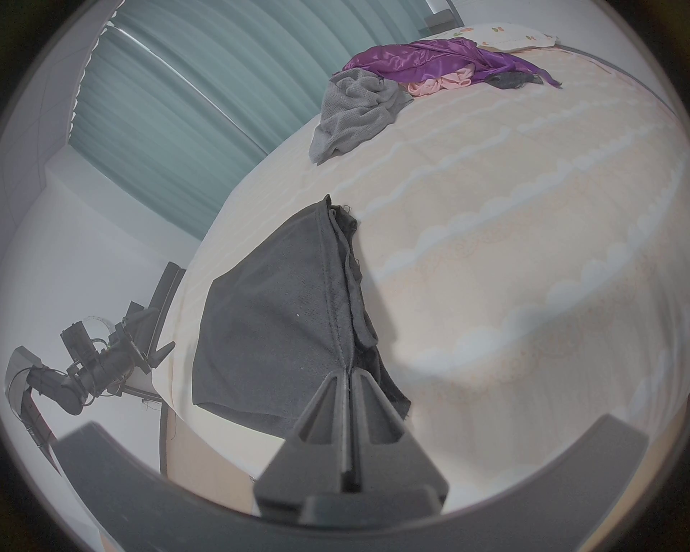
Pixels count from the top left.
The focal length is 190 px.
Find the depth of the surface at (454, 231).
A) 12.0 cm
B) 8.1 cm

A

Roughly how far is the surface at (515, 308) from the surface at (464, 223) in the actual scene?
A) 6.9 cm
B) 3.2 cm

A

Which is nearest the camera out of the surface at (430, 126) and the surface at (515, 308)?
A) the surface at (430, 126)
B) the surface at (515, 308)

B

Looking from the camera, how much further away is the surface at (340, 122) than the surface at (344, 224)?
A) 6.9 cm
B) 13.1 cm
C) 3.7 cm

A

